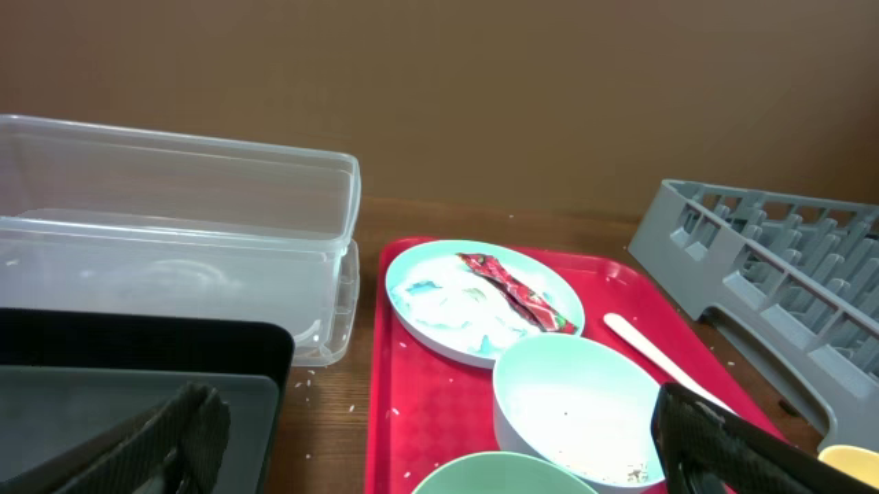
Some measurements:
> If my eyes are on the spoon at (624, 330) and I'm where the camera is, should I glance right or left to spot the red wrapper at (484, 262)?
left
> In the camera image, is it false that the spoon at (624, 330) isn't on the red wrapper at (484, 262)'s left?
no
